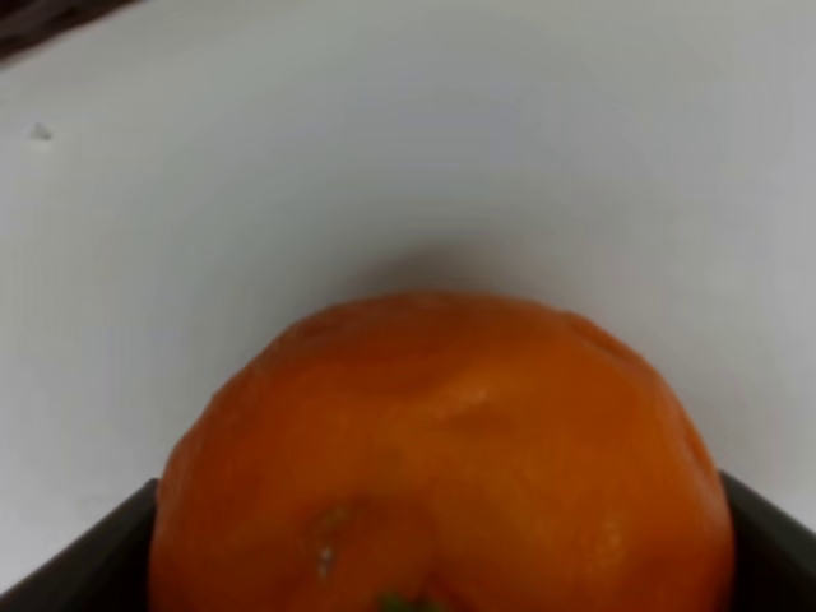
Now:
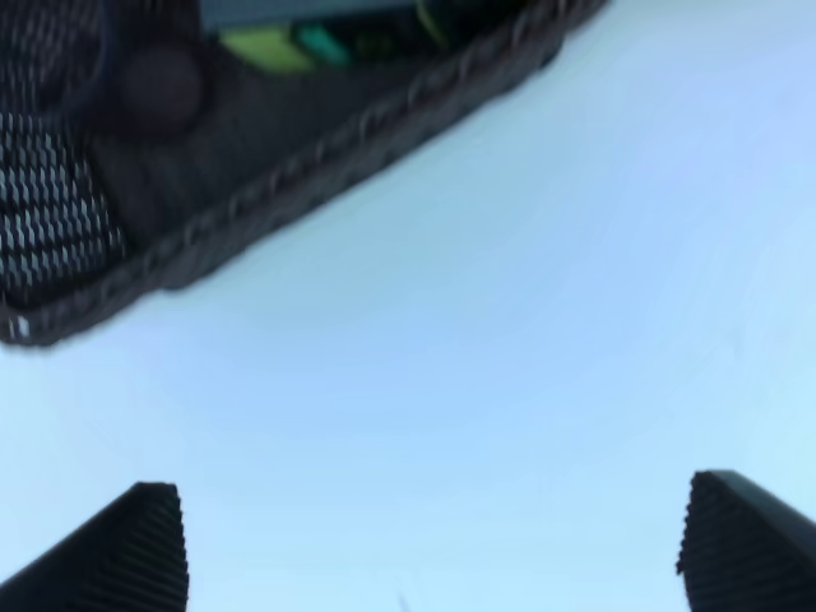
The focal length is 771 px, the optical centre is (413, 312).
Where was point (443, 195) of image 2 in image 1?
[85, 196]
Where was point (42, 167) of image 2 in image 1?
out of view
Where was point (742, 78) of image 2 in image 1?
out of view
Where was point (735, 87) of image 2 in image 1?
out of view
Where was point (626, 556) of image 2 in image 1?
out of view
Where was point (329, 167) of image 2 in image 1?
out of view
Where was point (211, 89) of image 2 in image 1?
out of view
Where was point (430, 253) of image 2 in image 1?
[42, 346]
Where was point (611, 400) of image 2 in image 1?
out of view
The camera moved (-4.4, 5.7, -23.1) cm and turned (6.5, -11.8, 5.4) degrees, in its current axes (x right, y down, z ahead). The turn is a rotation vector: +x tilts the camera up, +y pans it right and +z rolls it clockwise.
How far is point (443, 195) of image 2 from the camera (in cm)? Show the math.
Match in image 1: (85, 196)
Lens distortion: small
Corrected for the turn = (85, 196) rotated by (-6.5, 11.8, -5.4) degrees = (257, 311)
Parallax in x = 257 - 443 = -186 px
Pixels from centre = 257 - 413 = -156 px
Depth = (focal length × move right - pixels from centre × move ahead) / parallax = (771 × (-4.4) - (-156) × (-23.1)) / (-186) = (-3392.4 - 3603.6) / (-186) = -6996 / (-186) = 37.6 cm
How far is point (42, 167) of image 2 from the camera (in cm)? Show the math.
Match in image 1: out of view, so can't triangulate
Depth ≈ 38.2 cm
